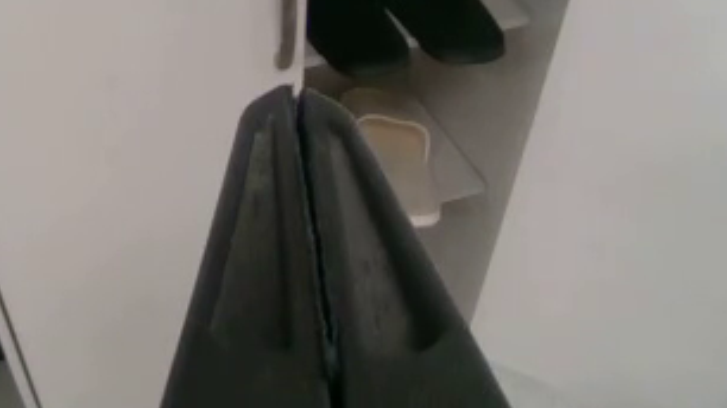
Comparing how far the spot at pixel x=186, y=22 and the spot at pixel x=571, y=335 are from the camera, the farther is the spot at pixel x=571, y=335.
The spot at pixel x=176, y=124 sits 50.7 cm from the camera.
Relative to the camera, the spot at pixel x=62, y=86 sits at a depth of 45.3 cm.
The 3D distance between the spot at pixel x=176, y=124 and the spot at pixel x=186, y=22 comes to 7.9 cm.
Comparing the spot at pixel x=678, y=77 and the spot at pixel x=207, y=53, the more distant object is the spot at pixel x=678, y=77.
